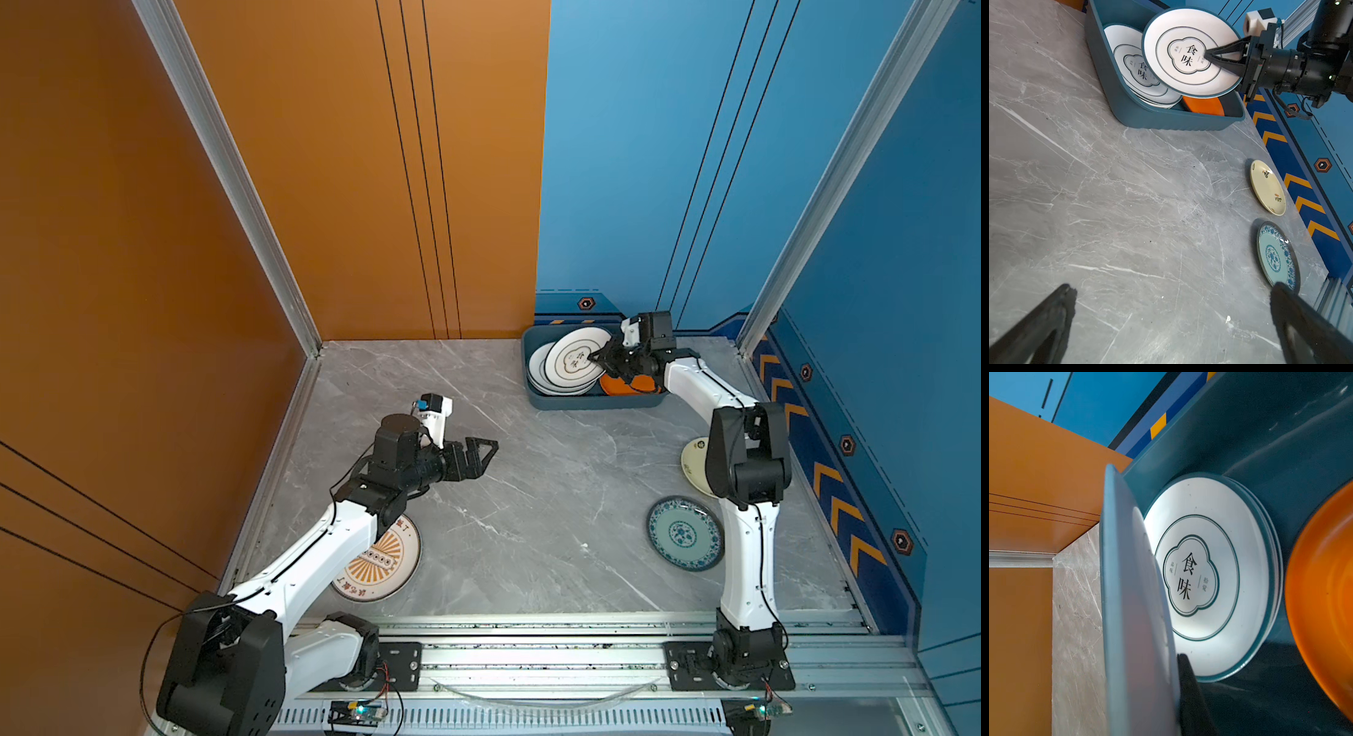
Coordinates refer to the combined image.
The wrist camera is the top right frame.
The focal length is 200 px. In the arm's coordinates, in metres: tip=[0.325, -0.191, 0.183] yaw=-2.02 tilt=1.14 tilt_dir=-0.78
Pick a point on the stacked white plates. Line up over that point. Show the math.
Stacked white plates: pixel (1138, 79)
Going straight down, the gripper lands at: (1073, 308)
Error right in the picture: about 0.022 m
Error up in the picture: about 0.341 m
Picture right, in the arm's axes = (cos(yaw), sin(yaw)) = (cos(-2.02), sin(-2.02)) = (-0.434, -0.901)
Picture up, in the arm's axes = (-sin(yaw), cos(yaw)) = (0.901, -0.434)
Move = error right * picture right + error up * picture up = 0.022 * (-0.434, -0.901) + 0.341 * (0.901, -0.434) = (0.298, -0.168) m
Target = tip + move = (0.325, -0.191) + (0.298, -0.168) = (0.623, -0.359) m
Distance to move = sqrt(0.298^2 + (-0.168)^2) = 0.342 m
Lined up before moving (within 0.02 m)? 0.342 >= 0.02, so no
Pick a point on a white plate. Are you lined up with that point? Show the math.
White plate: pixel (1163, 75)
Going straight down, the gripper lands at: (1073, 308)
Error right in the picture: about 0.044 m
Error up in the picture: about 0.311 m
Picture right, in the arm's axes = (cos(yaw), sin(yaw)) = (cos(-2.02), sin(-2.02)) = (-0.434, -0.901)
Picture up, in the arm's axes = (-sin(yaw), cos(yaw)) = (0.901, -0.434)
Move = error right * picture right + error up * picture up = 0.044 * (-0.434, -0.901) + 0.311 * (0.901, -0.434) = (0.261, -0.175) m
Target = tip + move = (0.325, -0.191) + (0.261, -0.175) = (0.586, -0.366) m
Distance to move = sqrt(0.261^2 + (-0.175)^2) = 0.314 m
Lined up (within 0.02 m)? 0.314 >= 0.02, so no
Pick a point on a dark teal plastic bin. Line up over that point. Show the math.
Dark teal plastic bin: pixel (1116, 104)
Going straight down, the gripper lands at: (1073, 308)
Error right in the picture: about -0.008 m (as if seen from straight overhead; perspective puts the point's pixel right of the landing spot)
Error up in the picture: about 0.254 m
Picture right, in the arm's axes = (cos(yaw), sin(yaw)) = (cos(-2.02), sin(-2.02)) = (-0.434, -0.901)
Picture up, in the arm's axes = (-sin(yaw), cos(yaw)) = (0.901, -0.434)
Move = error right * picture right + error up * picture up = -0.008 * (-0.434, -0.901) + 0.254 * (0.901, -0.434) = (0.232, -0.103) m
Target = tip + move = (0.325, -0.191) + (0.232, -0.103) = (0.557, -0.294) m
Distance to move = sqrt(0.232^2 + (-0.103)^2) = 0.254 m
Lined up before moving (within 0.02 m)? 0.254 >= 0.02, so no
